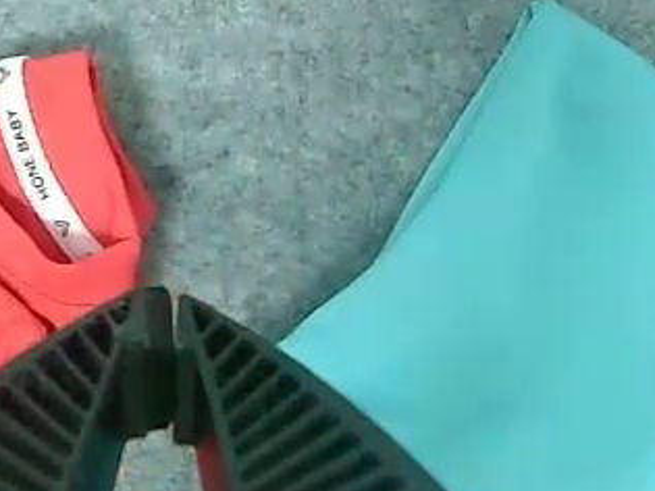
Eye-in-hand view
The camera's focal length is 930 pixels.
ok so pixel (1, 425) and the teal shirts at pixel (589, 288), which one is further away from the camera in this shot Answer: The teal shirts at pixel (589, 288)
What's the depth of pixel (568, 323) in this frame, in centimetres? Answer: About 26.1 cm
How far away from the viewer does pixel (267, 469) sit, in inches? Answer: About 3.9 in
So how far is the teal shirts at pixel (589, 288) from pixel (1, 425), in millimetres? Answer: About 193 mm
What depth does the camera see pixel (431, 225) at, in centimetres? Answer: About 25.5 cm
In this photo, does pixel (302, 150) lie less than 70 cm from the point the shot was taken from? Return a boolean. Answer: True
